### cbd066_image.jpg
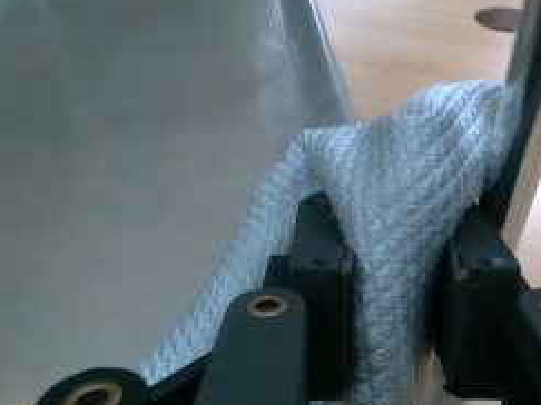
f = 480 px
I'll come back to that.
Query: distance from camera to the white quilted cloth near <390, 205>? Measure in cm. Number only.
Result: 8.2
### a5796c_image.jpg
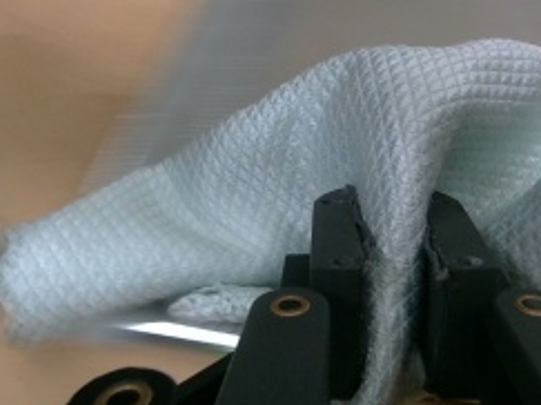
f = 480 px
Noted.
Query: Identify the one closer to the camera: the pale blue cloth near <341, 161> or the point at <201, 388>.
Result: point at <201, 388>
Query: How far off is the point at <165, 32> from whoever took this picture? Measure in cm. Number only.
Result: 18.5
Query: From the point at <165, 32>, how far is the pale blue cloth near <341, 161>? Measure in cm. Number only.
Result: 12.2
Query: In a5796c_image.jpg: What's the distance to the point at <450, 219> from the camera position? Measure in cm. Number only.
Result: 8.2
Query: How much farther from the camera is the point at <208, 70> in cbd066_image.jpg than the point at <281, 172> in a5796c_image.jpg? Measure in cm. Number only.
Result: 23.7
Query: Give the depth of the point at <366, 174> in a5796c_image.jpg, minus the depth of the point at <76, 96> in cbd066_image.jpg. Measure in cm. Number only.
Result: -23.8
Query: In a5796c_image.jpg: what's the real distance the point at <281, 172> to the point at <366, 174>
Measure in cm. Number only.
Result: 1.9
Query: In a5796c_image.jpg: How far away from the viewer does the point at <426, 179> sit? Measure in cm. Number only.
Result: 8.0
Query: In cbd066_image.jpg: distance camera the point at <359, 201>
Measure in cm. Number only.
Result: 8.6
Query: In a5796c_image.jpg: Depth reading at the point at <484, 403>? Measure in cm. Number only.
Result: 7.1
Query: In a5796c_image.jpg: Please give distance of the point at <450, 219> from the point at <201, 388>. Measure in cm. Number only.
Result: 4.9
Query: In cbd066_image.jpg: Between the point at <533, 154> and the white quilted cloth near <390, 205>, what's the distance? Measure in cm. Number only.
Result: 2.7
